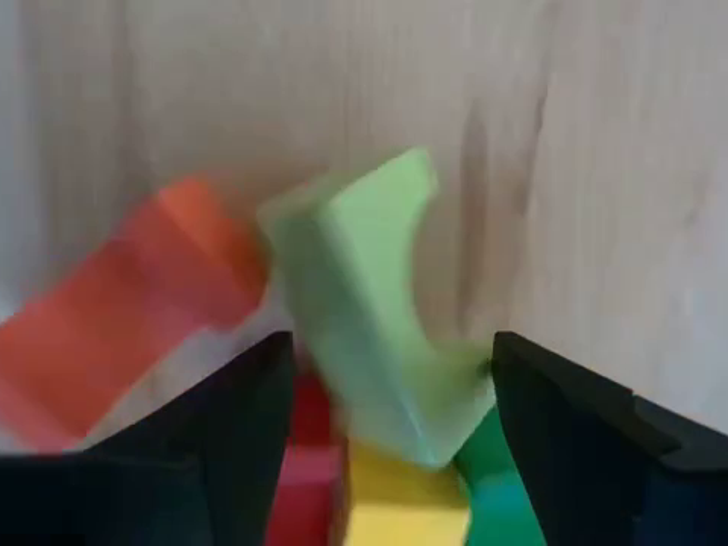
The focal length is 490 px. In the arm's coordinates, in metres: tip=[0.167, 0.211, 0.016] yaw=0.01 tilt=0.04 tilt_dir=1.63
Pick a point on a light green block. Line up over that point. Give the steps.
Light green block: at (366, 322)
Where the gripper would land: (400, 355)
Gap right in the image: about -0.008 m
Gap up in the image: about 0.015 m
Image right, in the arm's axes = (cos(yaw), sin(yaw)) = (cos(0.01), sin(0.01)) = (1.000, 0.010)
Image up, in the arm's axes = (-sin(yaw), cos(yaw)) = (-0.010, 1.000)
Move = gap right * image right + gap up * image up = -0.008 * (1.000, 0.010) + 0.015 * (-0.010, 1.000) = (-0.008, 0.015) m
New position = tip + move = (0.167, 0.211) + (-0.008, 0.015) = (0.159, 0.226) m
Distance to move = sqrt((-0.008)^2 + 0.015^2) = 0.017 m
Lined up before the move (within 0.02 m)? 0.017 < 0.02, so yes
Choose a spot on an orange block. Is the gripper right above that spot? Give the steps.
Orange block: at (96, 342)
Where the gripper would land: (400, 355)
Gap right in the image: about -0.065 m
Gap up in the image: about 0.006 m
Image right, in the arm's axes = (cos(yaw), sin(yaw)) = (cos(0.01), sin(0.01)) = (1.000, 0.010)
Image up, in the arm's axes = (-sin(yaw), cos(yaw)) = (-0.010, 1.000)
Move = gap right * image right + gap up * image up = -0.065 * (1.000, 0.010) + 0.006 * (-0.010, 1.000) = (-0.065, 0.005) m
New position = tip + move = (0.167, 0.211) + (-0.065, 0.005) = (0.102, 0.216) m
Distance to move = sqrt((-0.065)^2 + 0.005^2) = 0.065 m
Lined up (within 0.02 m)? 0.065 >= 0.02, so no
